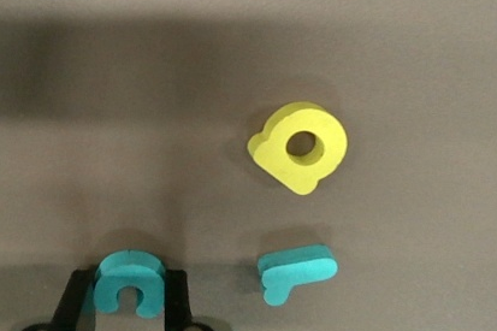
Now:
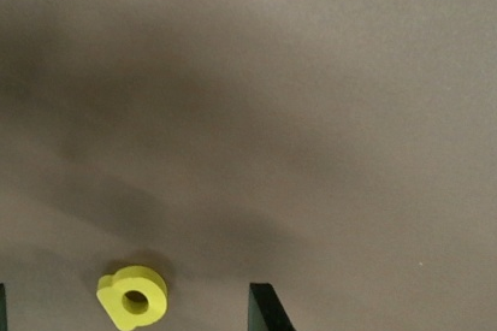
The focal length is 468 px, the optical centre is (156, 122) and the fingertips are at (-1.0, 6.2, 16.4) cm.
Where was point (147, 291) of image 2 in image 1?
[313, 125]
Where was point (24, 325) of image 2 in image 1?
[186, 251]
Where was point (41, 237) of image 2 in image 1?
[158, 134]
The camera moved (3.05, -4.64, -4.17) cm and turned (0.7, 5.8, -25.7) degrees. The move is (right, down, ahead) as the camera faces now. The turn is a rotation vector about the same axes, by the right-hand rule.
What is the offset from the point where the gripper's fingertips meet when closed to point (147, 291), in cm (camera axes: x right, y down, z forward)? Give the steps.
Match in image 1: (313, 125)
Lens distortion: small
With the camera's turn undone = (313, 125) rotated by (-0.7, -5.8, 25.7) degrees = (246, 186)
Disparity in y = 186 - 291 = -105 px
Pixels from centre = 186 - 122 = 64 px
Depth = (focal length · move down - pixels from centre · move ahead) / disparity = (468 · (-4.64) - 64 · (-4.17)) / (-105) = (-2171.52 - (-266.88)) / (-105) = -1904.64 / (-105) = 18.1 cm
Right of the camera = (x - centre x) · depth / focal length = (147 - 156) · 18.1 / 468 = -0.3 cm
Down from the camera = (y - centre y) · depth / focal length = (291 - 122) · 18.1 / 468 = 6.5 cm
From the fingertips = (right, down, depth) - fingertips = (-0.3, 6.5, 18.1) - (-1.0, 6.2, 16.4) = (0.7, 0.3, 1.7) cm
Is that point where the fingertips would close? no
